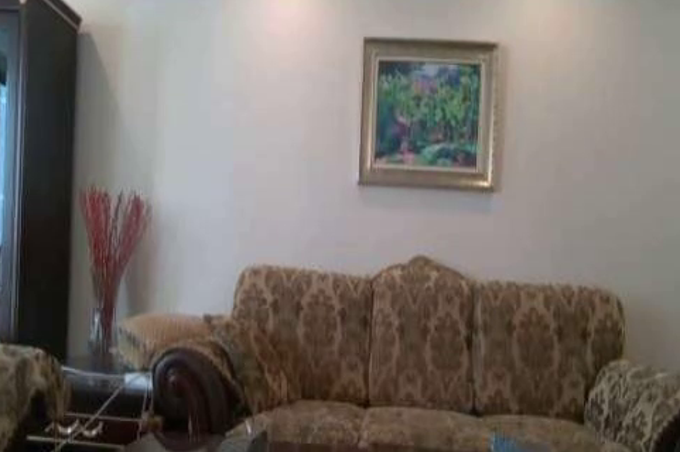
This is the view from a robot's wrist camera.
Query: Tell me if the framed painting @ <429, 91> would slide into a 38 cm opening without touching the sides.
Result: Nope.
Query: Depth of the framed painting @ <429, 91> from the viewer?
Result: The camera is 276.0 cm from the framed painting @ <429, 91>.
